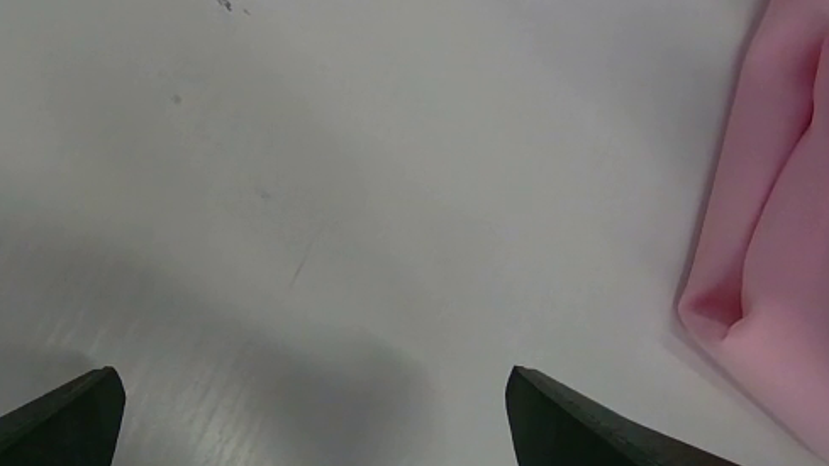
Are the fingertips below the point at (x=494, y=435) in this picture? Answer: No.
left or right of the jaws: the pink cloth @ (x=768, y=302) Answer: Right, as far as I can tell.
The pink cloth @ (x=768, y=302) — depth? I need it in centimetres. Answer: Close to 19.9 cm.
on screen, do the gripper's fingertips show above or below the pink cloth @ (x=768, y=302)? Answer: In the picture, the gripper's fingertips are below the pink cloth @ (x=768, y=302).
